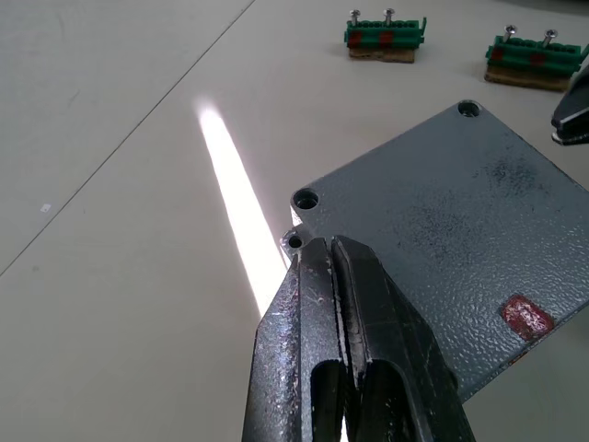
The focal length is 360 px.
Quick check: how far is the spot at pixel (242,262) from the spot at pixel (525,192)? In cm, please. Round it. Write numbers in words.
eleven centimetres
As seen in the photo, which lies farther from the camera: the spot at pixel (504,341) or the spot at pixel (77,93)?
the spot at pixel (77,93)
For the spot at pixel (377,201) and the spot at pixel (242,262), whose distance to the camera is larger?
the spot at pixel (242,262)
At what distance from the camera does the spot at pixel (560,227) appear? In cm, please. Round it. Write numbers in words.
ten centimetres
